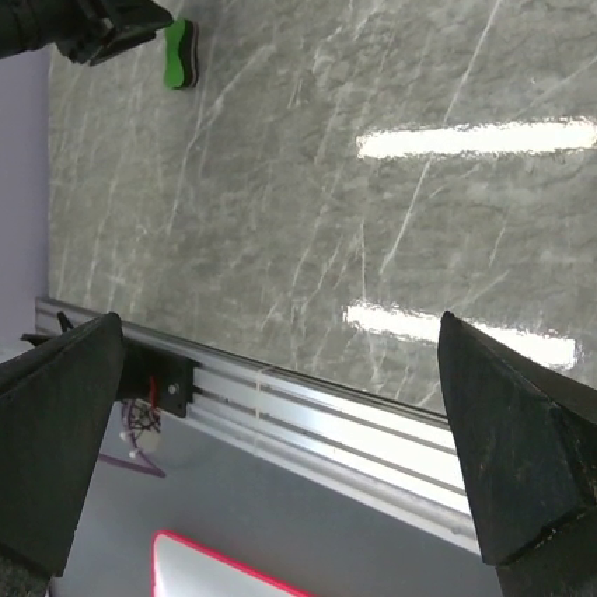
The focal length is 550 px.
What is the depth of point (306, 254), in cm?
51.6
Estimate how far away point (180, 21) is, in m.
0.60
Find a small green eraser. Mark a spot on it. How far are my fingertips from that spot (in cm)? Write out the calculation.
Where the fingertips would meet: at (277, 326), depth ≈ 14.9 cm
Small green eraser: at (181, 37), depth ≈ 59.5 cm
Ahead = object depth - fingertip depth = 59.5 - 14.9 = 44.6 cm
Right of the fingertips ≈ -12.0 cm
Down from the fingertips ≈ -25.9 cm
Total distance = √(ahead² + right² + down²) = √(44.6² + (-12.0)² + (-25.9)²) = 53.0 cm
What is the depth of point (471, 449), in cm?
11.9
